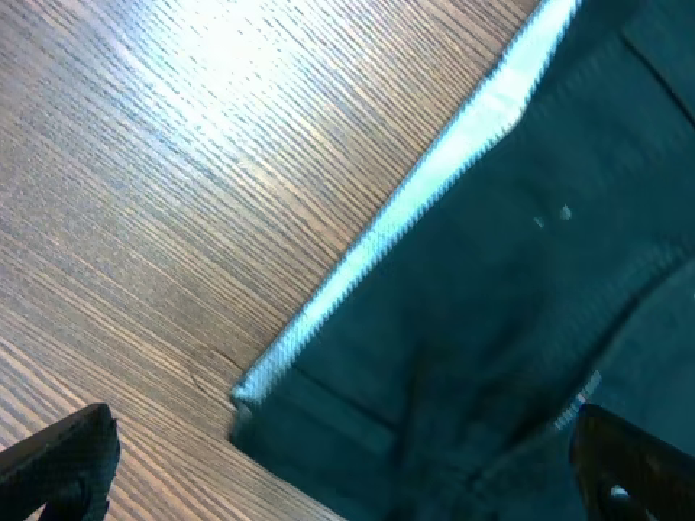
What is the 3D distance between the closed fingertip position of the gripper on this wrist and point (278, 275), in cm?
11.4

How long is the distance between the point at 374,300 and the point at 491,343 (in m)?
0.055

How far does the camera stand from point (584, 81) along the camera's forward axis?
185 millimetres

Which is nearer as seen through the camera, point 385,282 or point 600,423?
point 600,423

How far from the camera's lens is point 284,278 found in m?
0.203

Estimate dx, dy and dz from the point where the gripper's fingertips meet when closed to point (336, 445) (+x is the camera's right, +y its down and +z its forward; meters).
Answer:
(-0.004, 0.051, 0.122)

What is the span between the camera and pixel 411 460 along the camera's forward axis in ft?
0.711

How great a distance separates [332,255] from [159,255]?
0.241ft

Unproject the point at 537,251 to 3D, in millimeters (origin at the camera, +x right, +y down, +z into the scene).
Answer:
(81, -4, 198)

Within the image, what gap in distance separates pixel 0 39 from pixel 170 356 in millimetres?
143

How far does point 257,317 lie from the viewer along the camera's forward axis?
206 millimetres

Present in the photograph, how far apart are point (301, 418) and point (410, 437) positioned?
0.051 m

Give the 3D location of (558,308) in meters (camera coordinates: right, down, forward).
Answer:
(0.092, 0.021, 0.204)

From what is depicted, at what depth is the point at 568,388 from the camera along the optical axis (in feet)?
0.691

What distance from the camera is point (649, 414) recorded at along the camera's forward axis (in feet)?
0.713

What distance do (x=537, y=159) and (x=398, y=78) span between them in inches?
2.57

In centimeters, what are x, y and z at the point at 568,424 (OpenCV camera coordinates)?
(10.1, 7.5, 21.3)

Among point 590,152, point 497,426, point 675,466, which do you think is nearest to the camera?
point 675,466

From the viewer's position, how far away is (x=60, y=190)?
19.4 centimetres

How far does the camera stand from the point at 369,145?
19.2 centimetres

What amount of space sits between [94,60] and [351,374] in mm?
166

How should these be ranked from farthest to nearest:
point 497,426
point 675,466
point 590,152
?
point 497,426
point 590,152
point 675,466

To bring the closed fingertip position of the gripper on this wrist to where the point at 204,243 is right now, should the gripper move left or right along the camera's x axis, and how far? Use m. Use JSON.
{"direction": "left", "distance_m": 0.060}

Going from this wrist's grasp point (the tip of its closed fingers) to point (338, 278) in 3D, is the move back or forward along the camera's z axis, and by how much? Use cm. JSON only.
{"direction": "forward", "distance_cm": 10.8}

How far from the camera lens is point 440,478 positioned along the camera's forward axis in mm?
218

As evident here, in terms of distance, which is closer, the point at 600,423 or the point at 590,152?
the point at 600,423
